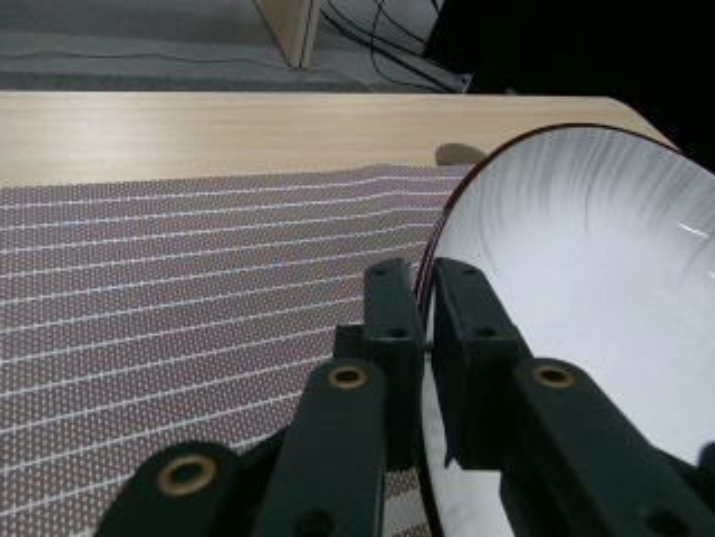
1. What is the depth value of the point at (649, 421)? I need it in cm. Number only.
16.7
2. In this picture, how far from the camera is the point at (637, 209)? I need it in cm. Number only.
18.3
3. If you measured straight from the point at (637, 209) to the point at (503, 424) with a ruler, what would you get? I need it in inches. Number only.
5.8
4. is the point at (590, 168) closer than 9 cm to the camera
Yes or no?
no
